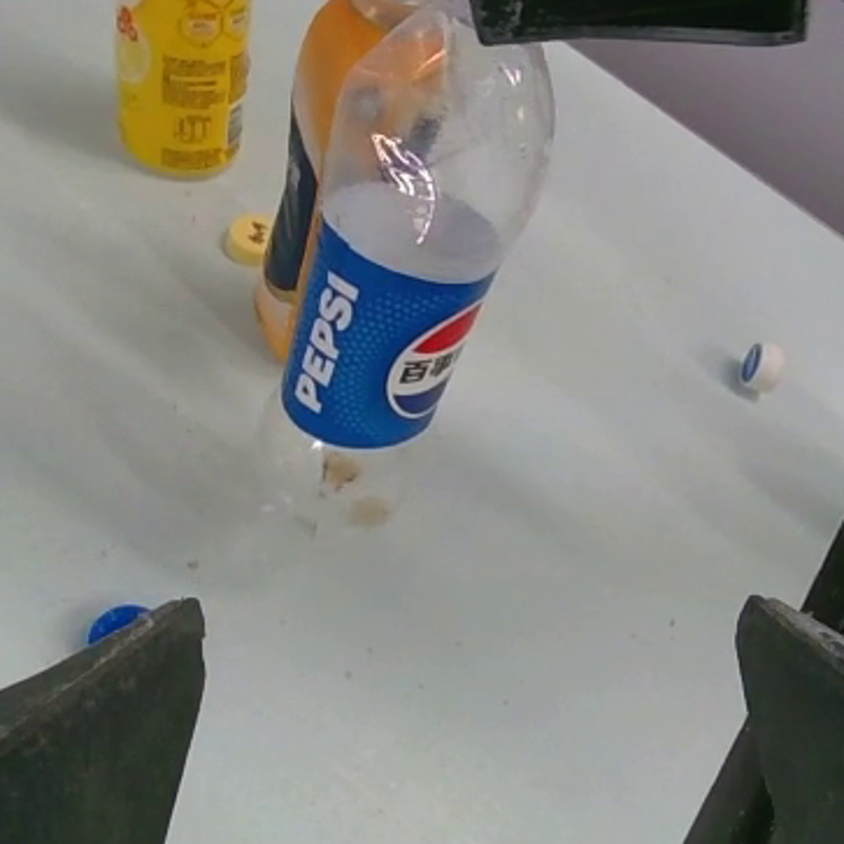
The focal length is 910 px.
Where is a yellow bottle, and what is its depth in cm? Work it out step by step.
Pixel: (184, 54)
Edges: (117, 63), (249, 63)
Span in the image = 249 - 117 = 132 px
True span: about 6.7 cm
Depth = focal length * true span / span in the image = 910 * 6.7 / 132 = 46.2 cm
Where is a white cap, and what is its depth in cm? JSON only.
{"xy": [761, 366], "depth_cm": 54.3}
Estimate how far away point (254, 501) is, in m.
0.43
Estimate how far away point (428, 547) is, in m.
0.44
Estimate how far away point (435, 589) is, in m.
0.43
